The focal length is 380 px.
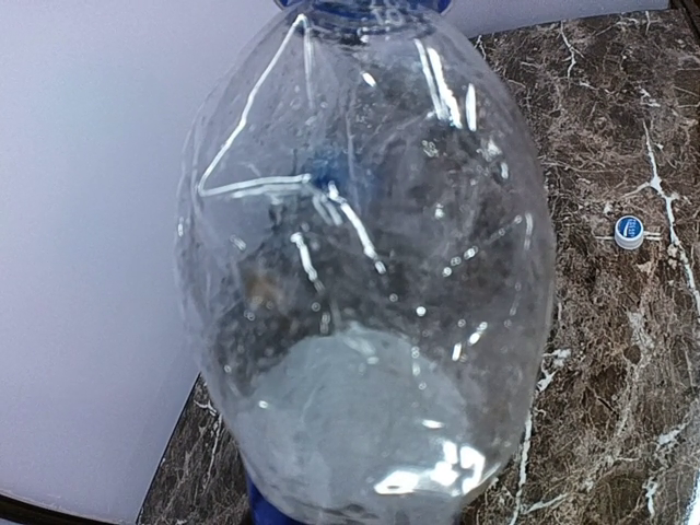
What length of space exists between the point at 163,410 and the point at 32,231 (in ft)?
1.195

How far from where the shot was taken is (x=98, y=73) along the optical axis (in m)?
0.449

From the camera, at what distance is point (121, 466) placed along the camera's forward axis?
0.505 m

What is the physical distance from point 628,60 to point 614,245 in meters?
0.329

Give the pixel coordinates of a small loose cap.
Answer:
(629, 230)

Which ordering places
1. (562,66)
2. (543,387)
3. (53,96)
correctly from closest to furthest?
(543,387)
(53,96)
(562,66)

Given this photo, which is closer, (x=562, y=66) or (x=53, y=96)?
(x=53, y=96)

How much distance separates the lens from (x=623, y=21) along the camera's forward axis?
1.368 feet

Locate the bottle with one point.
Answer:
(366, 275)

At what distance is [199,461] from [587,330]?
0.523 m

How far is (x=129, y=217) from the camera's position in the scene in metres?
0.517

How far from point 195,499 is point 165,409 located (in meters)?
0.609

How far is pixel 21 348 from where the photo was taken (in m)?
0.398

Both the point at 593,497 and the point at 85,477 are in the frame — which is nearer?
the point at 593,497

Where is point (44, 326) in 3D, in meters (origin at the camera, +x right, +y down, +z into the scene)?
(-0.432, 0.093, 0.425)

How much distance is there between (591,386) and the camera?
0.834 ft

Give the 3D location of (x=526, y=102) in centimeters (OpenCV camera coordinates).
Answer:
(26.9, -23.2, 46.4)

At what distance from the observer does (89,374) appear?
1.560 ft

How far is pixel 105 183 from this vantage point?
0.484 meters
